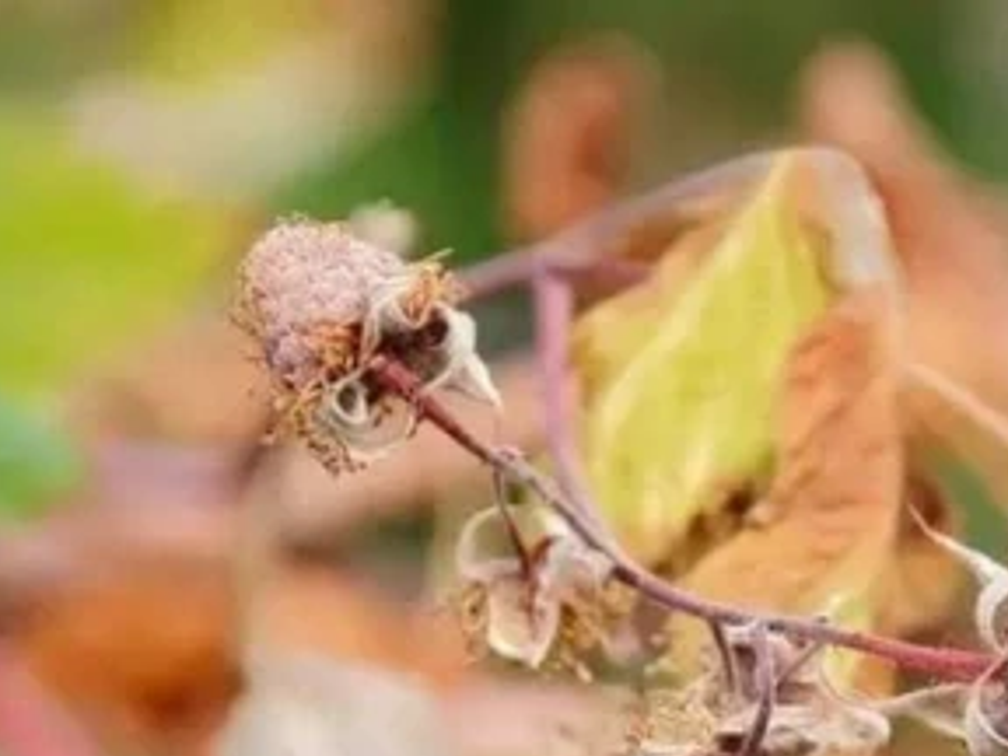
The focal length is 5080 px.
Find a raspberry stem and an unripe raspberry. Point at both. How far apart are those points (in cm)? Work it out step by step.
Raspberry stem: at (642, 575), depth ≈ 29.4 cm
Unripe raspberry: at (348, 330), depth ≈ 28.6 cm
Offset in the image plane ≈ 2.1 cm
Depth offset = 29.4 - 28.6 = 0.8 cm
Distance = √(offset in the image plane² + depth offset²) = √(2.1² + 0.8²) = 2.2 cm
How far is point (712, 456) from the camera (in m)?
0.32
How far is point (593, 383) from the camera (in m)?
0.32
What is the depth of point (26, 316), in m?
0.45
